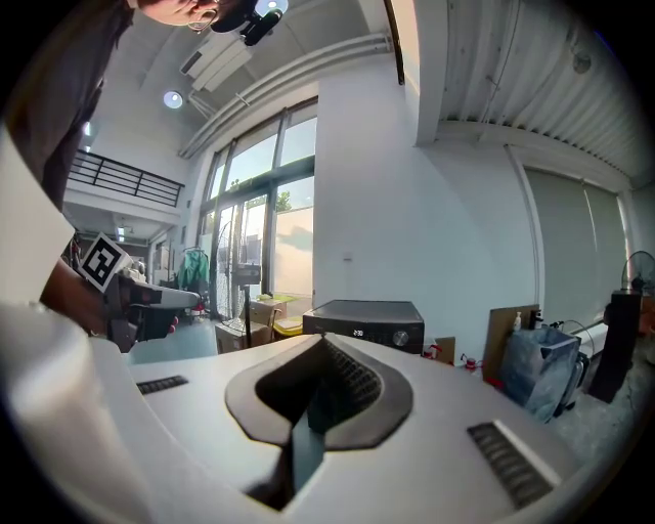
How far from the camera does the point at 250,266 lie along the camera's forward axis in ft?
3.614

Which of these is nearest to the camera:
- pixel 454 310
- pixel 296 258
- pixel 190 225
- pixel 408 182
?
pixel 454 310

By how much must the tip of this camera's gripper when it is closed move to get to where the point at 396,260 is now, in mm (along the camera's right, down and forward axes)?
(636, -61, 1248)

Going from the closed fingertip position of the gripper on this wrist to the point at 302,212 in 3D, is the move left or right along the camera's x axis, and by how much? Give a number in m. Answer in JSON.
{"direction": "left", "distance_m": 0.367}

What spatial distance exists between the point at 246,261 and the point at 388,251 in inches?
90.65

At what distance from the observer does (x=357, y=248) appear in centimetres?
149.4

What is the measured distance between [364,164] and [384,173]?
0.812 ft

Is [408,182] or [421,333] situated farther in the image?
[408,182]

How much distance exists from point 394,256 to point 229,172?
13.239 feet

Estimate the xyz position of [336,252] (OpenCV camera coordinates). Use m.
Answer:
(0.083, -0.092, 1.572)

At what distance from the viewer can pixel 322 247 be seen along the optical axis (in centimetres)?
162.8

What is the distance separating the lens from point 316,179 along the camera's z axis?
5.610 feet

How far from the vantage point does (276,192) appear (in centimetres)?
242.4

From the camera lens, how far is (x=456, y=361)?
1062mm

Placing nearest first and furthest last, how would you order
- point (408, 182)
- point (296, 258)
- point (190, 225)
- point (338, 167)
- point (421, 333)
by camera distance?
1. point (421, 333)
2. point (408, 182)
3. point (338, 167)
4. point (296, 258)
5. point (190, 225)

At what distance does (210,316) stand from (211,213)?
240.7cm

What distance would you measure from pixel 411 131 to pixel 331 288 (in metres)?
1.931

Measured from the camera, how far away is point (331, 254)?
5.220 ft

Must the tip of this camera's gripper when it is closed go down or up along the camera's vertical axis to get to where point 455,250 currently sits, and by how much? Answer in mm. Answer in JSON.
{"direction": "up", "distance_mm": 153}

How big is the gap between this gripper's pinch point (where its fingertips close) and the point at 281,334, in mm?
1417

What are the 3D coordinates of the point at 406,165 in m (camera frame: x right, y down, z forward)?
(0.809, -0.988, 1.344)

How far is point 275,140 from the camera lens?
2.578 meters

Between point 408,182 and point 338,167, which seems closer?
point 408,182

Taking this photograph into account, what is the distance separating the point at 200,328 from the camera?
222.8 cm

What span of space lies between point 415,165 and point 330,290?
1567 millimetres

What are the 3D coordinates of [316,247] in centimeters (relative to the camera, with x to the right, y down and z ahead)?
(-12.2, -15.2, 165.5)

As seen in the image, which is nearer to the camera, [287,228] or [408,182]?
[408,182]
